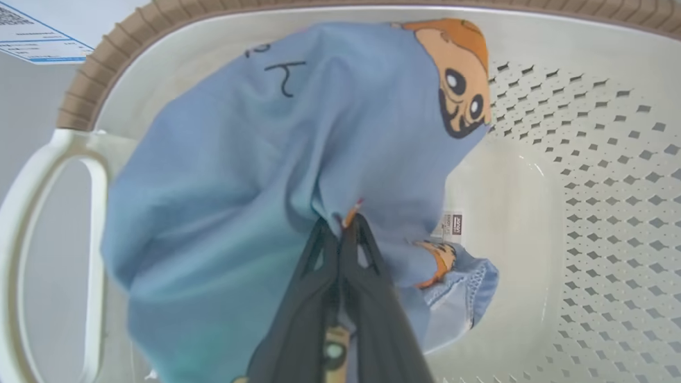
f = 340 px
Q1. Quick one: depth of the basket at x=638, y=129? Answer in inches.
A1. 6.6 in

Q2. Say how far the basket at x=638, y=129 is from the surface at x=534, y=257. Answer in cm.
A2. 11.5 cm

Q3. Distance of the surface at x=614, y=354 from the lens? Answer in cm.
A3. 19.0 cm

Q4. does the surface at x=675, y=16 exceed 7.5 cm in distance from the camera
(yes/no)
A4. Yes

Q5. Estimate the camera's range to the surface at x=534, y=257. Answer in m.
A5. 0.249 m

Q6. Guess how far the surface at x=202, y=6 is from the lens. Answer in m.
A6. 0.129 m

